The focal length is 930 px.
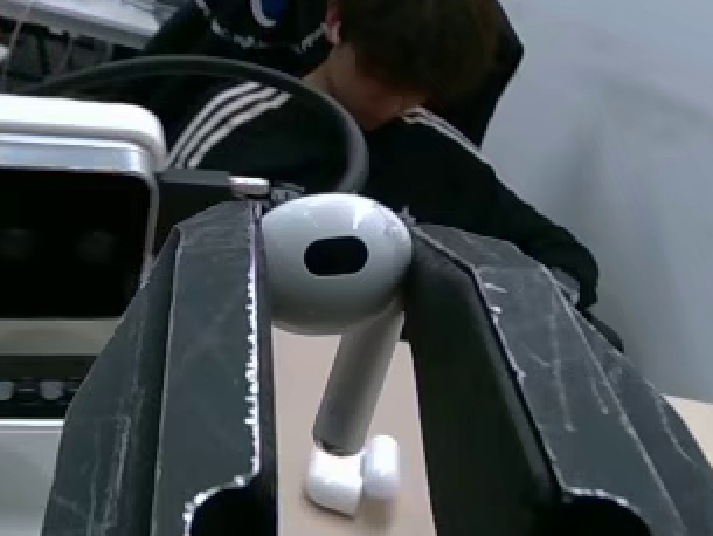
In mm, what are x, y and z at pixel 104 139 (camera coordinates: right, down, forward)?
(-52, -27, 186)

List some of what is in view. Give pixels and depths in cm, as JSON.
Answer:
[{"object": "earbud", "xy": [333, 293], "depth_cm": 9.9}]

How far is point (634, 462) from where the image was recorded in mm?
65

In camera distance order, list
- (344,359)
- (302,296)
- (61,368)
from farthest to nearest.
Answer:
1. (61,368)
2. (344,359)
3. (302,296)

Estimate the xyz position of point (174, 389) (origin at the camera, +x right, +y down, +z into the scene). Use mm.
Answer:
(-13, 8, 65)

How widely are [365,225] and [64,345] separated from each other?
0.409 feet

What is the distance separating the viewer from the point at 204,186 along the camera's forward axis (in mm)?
206

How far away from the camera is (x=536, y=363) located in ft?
0.23

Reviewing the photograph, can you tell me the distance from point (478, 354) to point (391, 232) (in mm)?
28

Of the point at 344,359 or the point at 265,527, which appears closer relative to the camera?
the point at 265,527

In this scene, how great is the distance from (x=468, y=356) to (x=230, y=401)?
0.02 metres

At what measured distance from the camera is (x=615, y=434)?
0.07m

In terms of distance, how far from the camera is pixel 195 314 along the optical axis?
7.2 cm

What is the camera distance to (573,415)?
0.219 feet

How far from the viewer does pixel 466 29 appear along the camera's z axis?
1.12m

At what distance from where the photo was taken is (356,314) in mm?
102

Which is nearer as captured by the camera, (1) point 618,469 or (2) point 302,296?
(1) point 618,469
